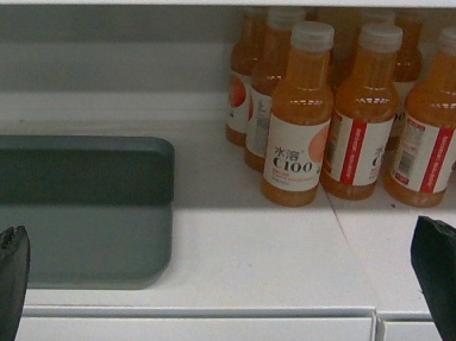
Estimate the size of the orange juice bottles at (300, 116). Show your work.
Real size ≈ 19.8 cm
Opposite edges: (288, 206), (313, 21)
Size in the image = √((313 − 288)² + (206 − 21)²) = 187 px
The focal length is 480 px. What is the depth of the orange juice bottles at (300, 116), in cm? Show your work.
Depth = focal length × real size ÷ size in the image = 480 × 19.8 ÷ 187 = 50.8 cm
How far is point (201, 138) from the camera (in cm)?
64.8
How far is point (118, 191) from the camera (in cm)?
53.9
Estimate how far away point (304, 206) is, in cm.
52.2
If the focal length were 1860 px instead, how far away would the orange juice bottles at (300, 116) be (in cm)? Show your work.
Depth = focal length × real size ÷ size in the image = 1860 × 19.8 ÷ 187 = 196.9 cm
